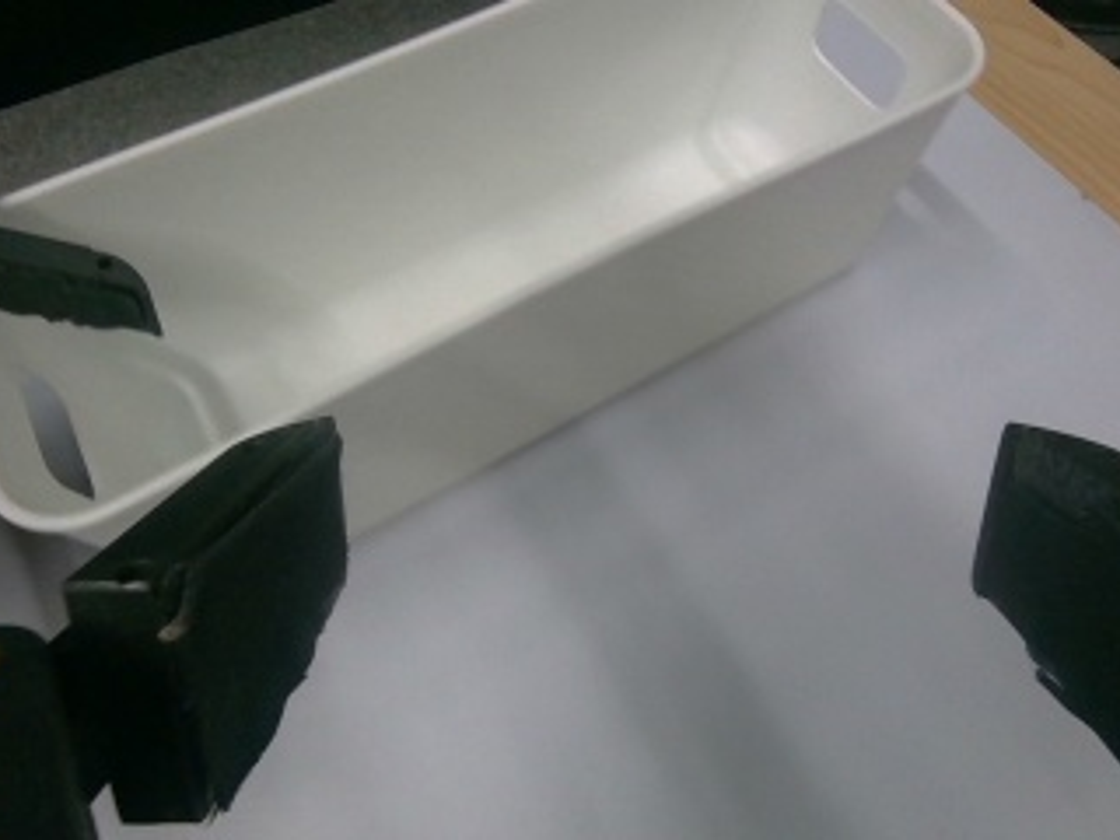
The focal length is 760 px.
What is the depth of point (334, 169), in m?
0.238
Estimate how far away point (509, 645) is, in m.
0.237
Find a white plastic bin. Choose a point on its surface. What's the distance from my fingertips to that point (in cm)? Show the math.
Where the fingertips would meet: pixel (643, 463), depth ≈ 11.2 cm
White plastic bin: pixel (456, 236), depth ≈ 29.1 cm
Ahead = object depth − fingertip depth = 29.1 − 11.2 = 17.9 cm
Right of the fingertips ≈ -5.7 cm
Down from the fingertips ≈ -7.7 cm
Distance = √(ahead² + right² + down²) = √(17.9² + (-5.7)² + (-7.7)²) = 20.3 cm
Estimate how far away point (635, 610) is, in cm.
24.1
